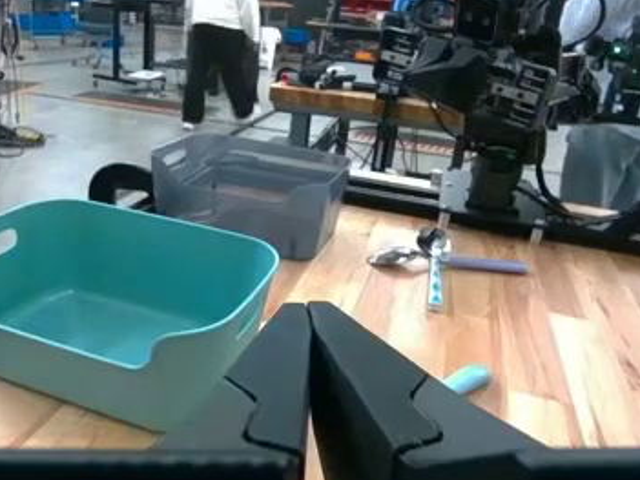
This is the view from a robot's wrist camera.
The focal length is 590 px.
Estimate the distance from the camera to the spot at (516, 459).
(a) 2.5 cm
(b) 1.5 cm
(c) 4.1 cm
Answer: c
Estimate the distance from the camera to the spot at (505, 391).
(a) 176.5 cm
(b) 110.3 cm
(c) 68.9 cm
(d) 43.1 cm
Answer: d
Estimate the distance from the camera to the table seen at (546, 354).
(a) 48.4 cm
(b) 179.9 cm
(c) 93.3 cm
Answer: a
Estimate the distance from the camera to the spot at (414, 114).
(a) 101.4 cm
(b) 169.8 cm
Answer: b
